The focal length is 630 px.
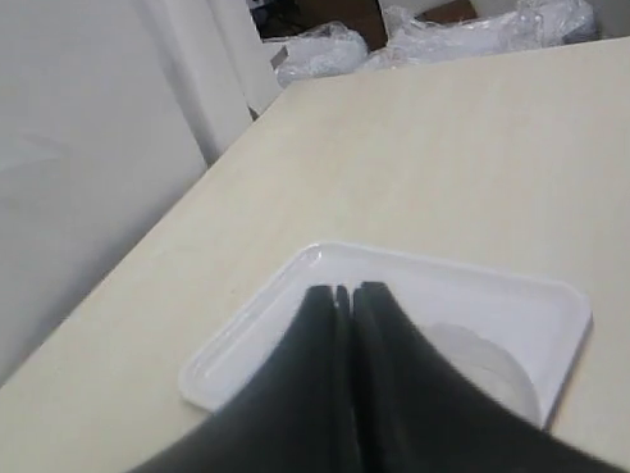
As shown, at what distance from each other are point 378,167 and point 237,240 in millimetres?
174

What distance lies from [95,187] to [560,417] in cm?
50.8

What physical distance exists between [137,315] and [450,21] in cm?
198.7

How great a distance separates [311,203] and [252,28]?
0.378 metres

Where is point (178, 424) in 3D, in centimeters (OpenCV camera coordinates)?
(-9.4, 13.0, 45.8)

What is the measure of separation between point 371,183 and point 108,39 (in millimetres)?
333

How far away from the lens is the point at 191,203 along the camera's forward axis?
0.753m

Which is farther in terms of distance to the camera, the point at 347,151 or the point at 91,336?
the point at 347,151

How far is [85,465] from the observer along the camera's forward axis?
0.454 meters

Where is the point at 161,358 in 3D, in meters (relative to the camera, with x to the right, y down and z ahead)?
(-0.123, 0.097, 0.525)

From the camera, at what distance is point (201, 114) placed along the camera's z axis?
32.84 inches

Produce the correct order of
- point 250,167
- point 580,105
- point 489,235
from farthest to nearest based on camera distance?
point 250,167 > point 580,105 > point 489,235

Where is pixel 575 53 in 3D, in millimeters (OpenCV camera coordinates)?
(340, -239, 797)

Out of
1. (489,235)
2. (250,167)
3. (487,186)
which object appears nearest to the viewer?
(489,235)

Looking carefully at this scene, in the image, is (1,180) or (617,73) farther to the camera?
(617,73)

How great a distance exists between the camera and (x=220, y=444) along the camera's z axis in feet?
0.222

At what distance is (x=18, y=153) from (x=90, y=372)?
21.7 cm

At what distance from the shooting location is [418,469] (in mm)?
58

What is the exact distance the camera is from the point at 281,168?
760mm

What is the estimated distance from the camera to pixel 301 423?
71 mm

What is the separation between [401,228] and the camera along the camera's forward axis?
576mm

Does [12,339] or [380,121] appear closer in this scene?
[12,339]

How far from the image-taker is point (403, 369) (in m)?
0.083
